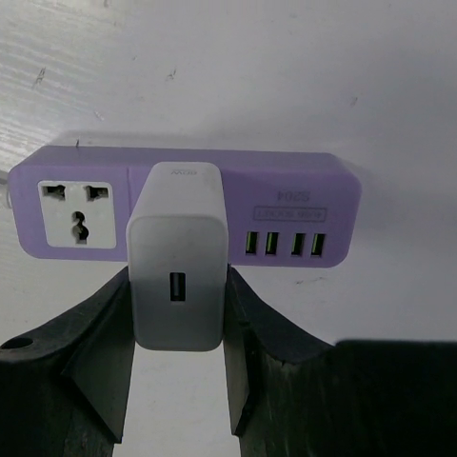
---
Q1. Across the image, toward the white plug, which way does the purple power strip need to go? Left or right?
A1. Left

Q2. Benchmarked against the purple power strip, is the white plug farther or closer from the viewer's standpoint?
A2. Closer

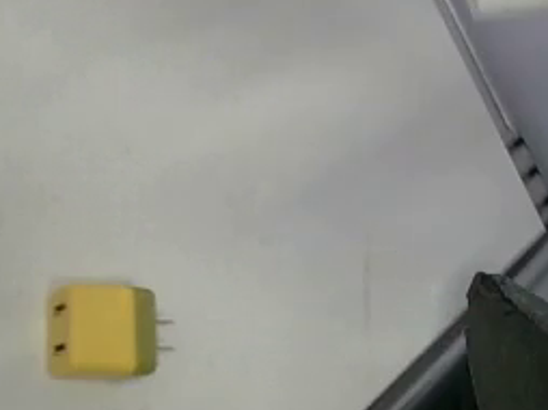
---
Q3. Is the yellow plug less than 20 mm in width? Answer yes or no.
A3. No

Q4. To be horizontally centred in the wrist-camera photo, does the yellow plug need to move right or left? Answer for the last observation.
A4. Right

